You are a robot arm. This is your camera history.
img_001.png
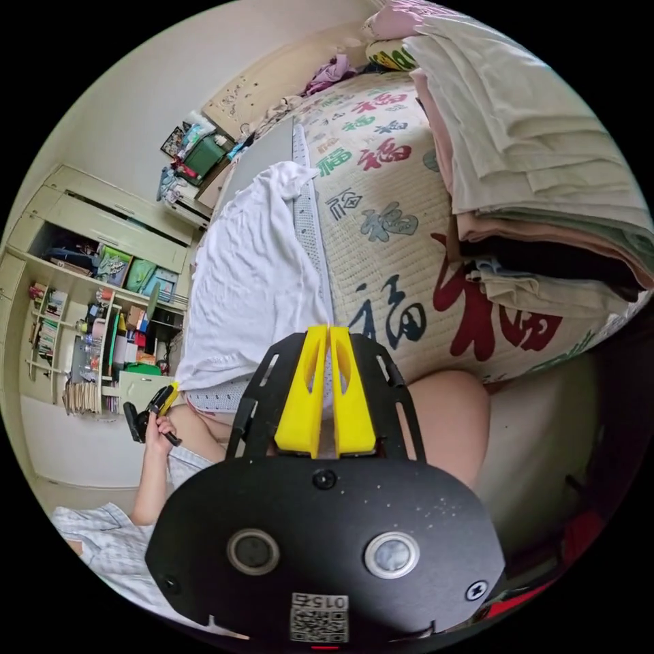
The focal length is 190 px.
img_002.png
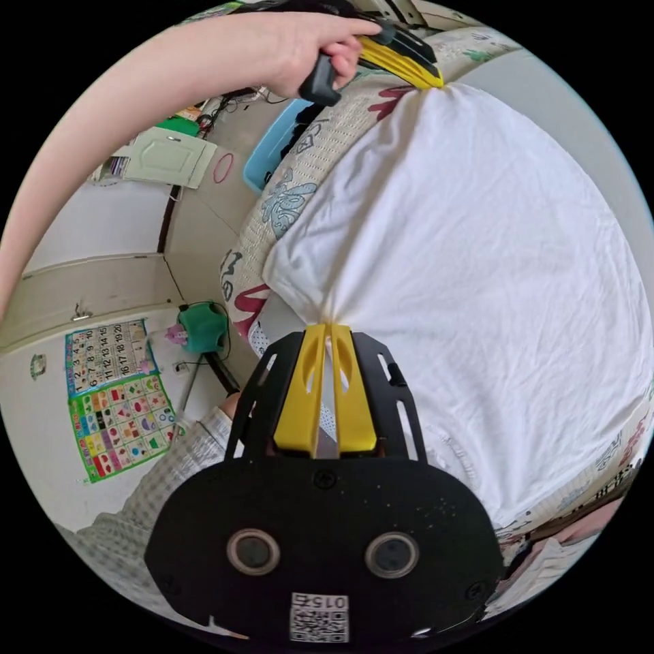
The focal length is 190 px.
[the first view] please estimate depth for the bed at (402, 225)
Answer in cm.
about 29.7 cm
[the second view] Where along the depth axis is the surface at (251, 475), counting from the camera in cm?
about 4.4 cm
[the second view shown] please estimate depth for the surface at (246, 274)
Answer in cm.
about 33.2 cm
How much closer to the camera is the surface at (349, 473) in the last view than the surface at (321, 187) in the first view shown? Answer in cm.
38.7 cm
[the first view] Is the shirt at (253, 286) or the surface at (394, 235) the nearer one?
the surface at (394, 235)
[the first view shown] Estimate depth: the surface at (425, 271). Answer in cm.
about 26.6 cm
